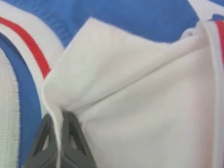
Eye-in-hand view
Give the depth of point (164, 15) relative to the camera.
~0.113 m.
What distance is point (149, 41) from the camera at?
~0.109 m.
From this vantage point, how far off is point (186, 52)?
~0.105 m.
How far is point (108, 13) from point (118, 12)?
~0.005 m.
